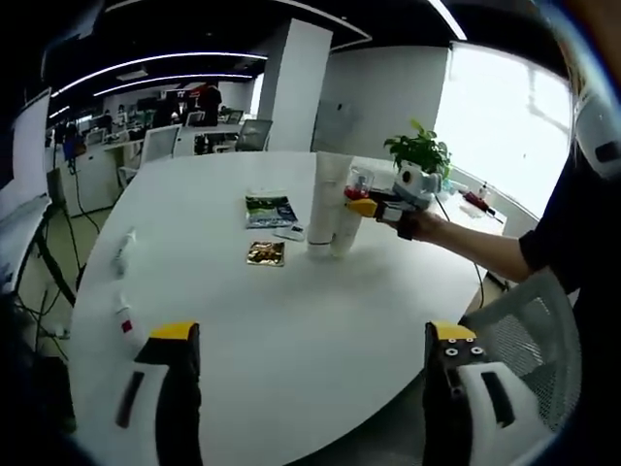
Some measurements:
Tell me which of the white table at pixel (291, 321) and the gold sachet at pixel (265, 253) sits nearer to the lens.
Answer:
Pretty sure it's the white table.
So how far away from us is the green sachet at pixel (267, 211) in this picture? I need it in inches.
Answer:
The camera is 19.0 in from the green sachet at pixel (267, 211).
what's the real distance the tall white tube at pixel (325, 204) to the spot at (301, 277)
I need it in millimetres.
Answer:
122 mm or so.
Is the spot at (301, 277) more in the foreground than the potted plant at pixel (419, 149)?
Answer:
yep
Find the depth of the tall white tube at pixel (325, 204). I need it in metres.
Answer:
I'd say 0.315 m.
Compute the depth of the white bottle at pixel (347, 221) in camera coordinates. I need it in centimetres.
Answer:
The camera is 34.1 cm from the white bottle at pixel (347, 221).
